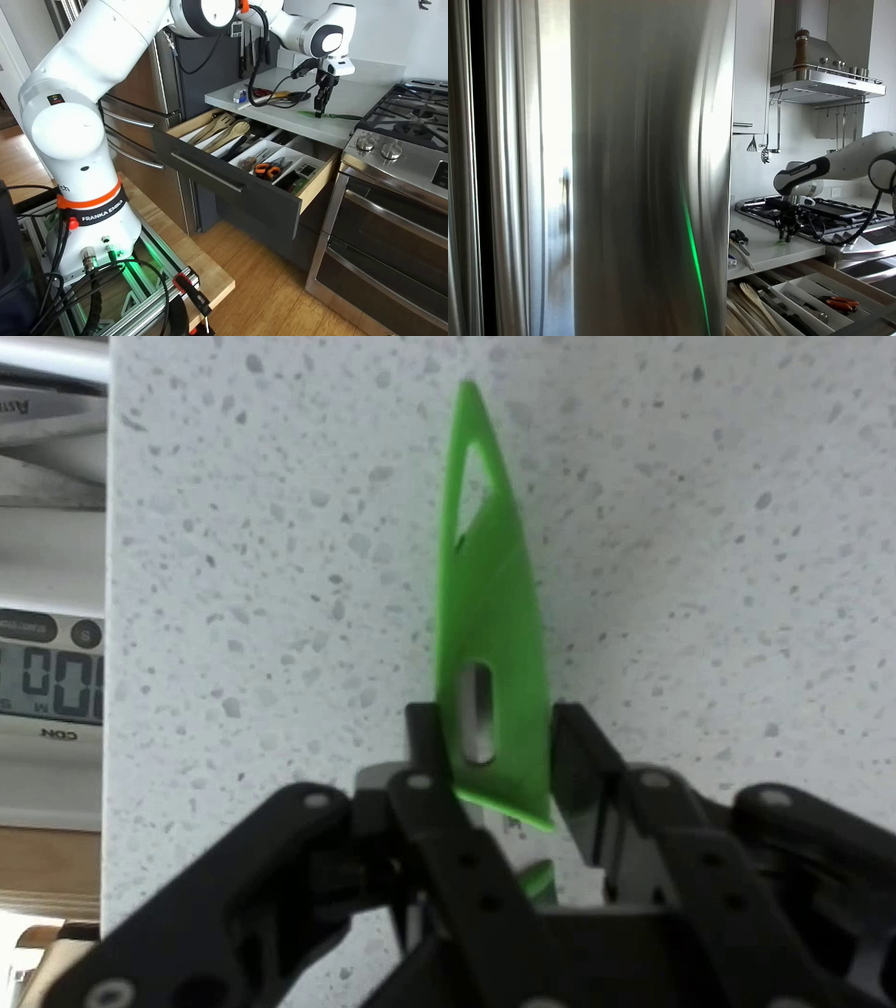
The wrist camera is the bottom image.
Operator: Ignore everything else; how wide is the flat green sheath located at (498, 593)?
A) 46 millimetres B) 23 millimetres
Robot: B) 23 millimetres
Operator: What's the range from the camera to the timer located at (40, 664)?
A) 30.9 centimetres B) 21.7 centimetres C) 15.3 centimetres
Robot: A) 30.9 centimetres
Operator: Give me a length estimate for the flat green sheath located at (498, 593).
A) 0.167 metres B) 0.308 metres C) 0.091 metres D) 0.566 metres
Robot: C) 0.091 metres
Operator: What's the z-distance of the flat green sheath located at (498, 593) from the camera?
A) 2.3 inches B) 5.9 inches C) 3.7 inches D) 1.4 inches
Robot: B) 5.9 inches
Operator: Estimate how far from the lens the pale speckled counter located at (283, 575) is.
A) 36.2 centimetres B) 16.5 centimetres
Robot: B) 16.5 centimetres
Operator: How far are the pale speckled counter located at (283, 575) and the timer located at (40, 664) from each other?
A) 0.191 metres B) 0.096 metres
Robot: A) 0.191 metres
